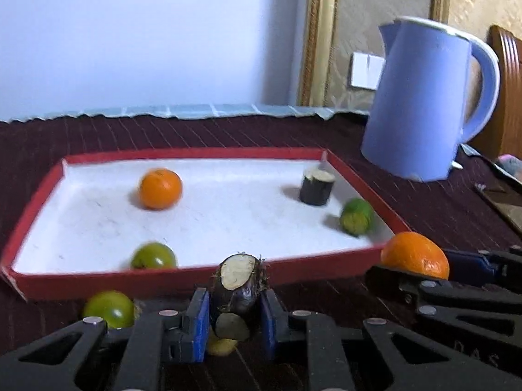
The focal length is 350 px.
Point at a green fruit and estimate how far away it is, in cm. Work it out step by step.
Location: (153, 255)
Endpoints: (133, 255), (175, 255)
Apparent size = 175 − 133 = 42 px
True size ≈ 2.9 cm
Distance = focal length × true size / apparent size = 350 × 2.9 / 42 = 24.2 cm
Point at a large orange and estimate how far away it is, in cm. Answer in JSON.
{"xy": [415, 255], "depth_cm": 17.6}
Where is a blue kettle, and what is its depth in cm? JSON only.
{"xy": [429, 99], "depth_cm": 39.4}
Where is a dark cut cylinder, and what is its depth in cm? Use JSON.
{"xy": [316, 187], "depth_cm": 34.0}
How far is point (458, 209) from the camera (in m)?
0.374
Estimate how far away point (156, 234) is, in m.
0.296
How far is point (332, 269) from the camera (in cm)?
25.0
